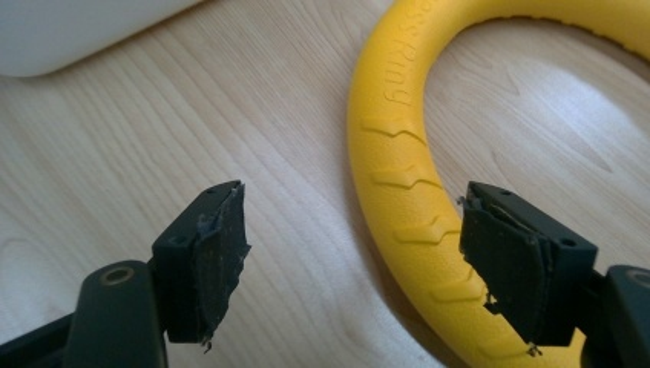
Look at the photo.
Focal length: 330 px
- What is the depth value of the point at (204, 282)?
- ~7.0 cm.
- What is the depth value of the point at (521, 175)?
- ~20.1 cm.
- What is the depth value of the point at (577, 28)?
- ~24.9 cm.
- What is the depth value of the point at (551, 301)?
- ~6.7 cm.
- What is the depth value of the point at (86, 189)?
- ~17.8 cm.
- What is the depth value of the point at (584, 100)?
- ~22.5 cm.
